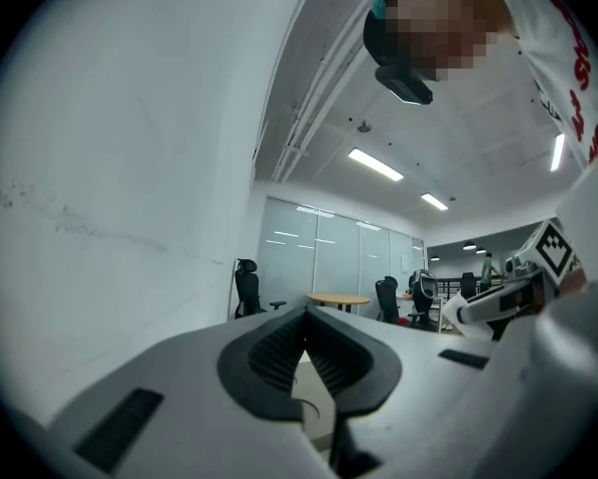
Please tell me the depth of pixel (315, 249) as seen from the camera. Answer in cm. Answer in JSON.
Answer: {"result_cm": 279.0}
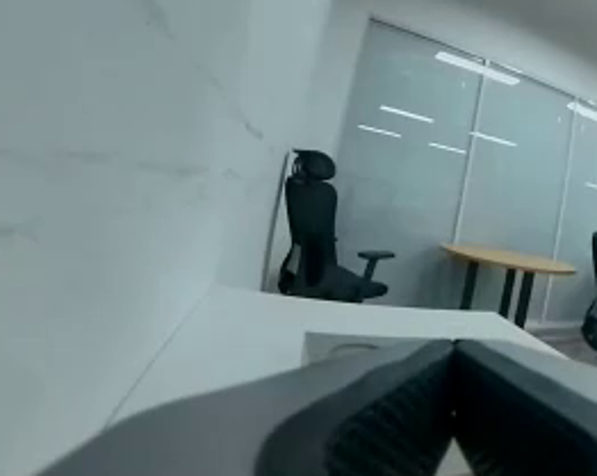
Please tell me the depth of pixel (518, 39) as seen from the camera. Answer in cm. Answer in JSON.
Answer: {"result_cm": 225.9}
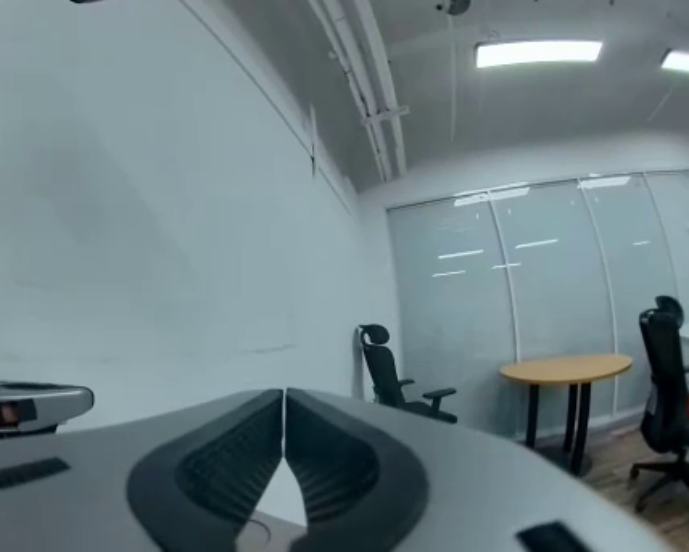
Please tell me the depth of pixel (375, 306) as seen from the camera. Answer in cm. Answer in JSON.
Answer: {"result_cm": 240.6}
